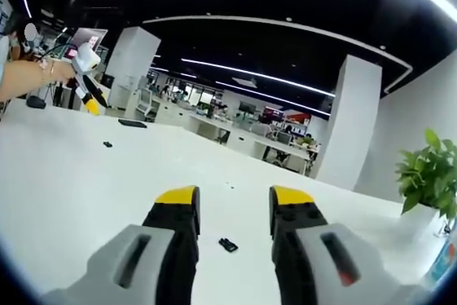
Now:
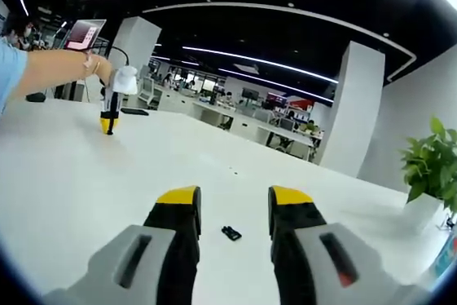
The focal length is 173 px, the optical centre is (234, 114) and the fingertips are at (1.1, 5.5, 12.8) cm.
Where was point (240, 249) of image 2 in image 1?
[238, 260]
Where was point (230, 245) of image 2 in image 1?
[227, 256]
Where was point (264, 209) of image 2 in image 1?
[264, 211]
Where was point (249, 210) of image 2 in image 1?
[247, 221]
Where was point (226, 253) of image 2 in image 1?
[224, 262]
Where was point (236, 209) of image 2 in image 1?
[234, 220]
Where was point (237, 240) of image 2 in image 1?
[233, 251]
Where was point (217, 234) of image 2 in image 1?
[214, 245]
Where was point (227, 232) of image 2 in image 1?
[224, 243]
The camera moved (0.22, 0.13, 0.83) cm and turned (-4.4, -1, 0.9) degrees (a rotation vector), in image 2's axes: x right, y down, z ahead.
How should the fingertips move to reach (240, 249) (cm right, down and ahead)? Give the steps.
In image 1: (238, 260)
Lens distortion: too large to triangulate
Depth ≈ 20.0 cm
Right of the camera ≈ 1.0 cm
Down from the camera ≈ 20.2 cm
Offset = (right, down, depth) - fingertips = (1.0, 20.2, 20.0) - (1.1, 5.5, 12.8) = (-0.1, 14.7, 7.2) cm
Is that point where the fingertips would close? no
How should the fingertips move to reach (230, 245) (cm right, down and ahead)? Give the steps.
In image 1: (227, 256)
Lens distortion: too large to triangulate
Depth ≈ 20.4 cm
Right of the camera ≈ -0.6 cm
Down from the camera ≈ 19.6 cm
Offset = (right, down, depth) - fingertips = (-0.6, 19.6, 20.4) - (1.1, 5.5, 12.8) = (-1.7, 14.1, 7.6) cm
Is that point where the fingertips would close? no
